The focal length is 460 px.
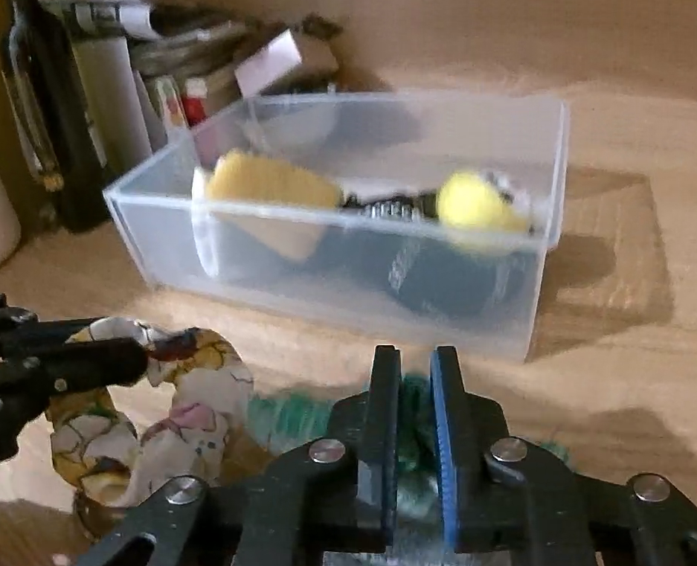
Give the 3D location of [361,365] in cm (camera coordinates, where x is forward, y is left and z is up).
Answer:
(22.3, -0.6, -4.0)

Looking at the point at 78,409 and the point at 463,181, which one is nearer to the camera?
the point at 78,409

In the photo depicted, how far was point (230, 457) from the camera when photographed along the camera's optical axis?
168 millimetres

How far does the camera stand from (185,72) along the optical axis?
36.7 centimetres

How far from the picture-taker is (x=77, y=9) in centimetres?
33.5

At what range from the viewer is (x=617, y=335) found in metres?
0.20

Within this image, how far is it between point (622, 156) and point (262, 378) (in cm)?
33.8

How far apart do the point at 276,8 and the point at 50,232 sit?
33.2 cm

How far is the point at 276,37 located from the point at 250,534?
40.0 cm

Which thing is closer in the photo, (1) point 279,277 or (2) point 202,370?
(2) point 202,370

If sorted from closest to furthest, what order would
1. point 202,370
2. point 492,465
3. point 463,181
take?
point 492,465 → point 202,370 → point 463,181

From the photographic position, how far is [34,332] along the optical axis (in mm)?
150

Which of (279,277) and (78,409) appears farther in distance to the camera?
(279,277)

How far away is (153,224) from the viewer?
0.25m

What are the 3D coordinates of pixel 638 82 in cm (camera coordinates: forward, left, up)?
(30.8, -24.6, 17.1)

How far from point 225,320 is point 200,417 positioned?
11.0 centimetres

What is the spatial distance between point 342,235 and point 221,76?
11.04 inches

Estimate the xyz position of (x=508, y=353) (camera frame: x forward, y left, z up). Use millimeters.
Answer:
(203, -74, -34)

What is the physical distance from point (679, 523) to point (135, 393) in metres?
0.25

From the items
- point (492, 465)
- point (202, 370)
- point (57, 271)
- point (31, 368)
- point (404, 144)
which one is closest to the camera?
point (492, 465)

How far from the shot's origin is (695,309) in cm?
19.8

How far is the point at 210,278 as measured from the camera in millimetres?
267

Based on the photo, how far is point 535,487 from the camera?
67 millimetres
